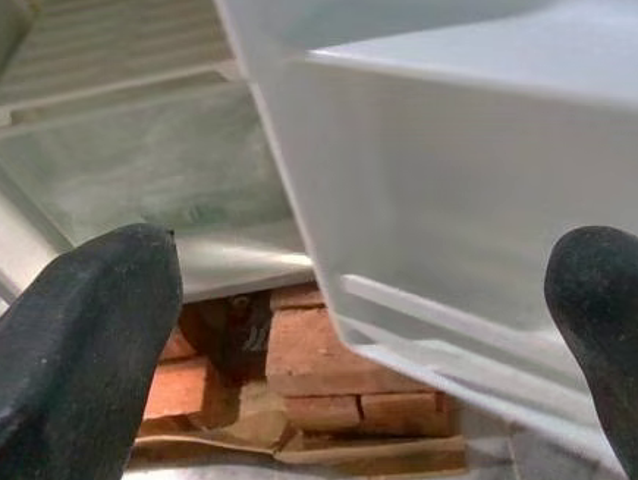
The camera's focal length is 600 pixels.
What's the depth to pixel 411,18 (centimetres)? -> 34.9 centimetres
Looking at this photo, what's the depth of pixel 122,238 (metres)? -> 0.088 metres
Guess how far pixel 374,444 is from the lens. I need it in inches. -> 30.8 inches
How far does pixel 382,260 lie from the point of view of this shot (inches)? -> 20.1 inches
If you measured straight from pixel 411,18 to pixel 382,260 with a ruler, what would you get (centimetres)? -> 22.0 centimetres
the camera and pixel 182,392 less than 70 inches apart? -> yes
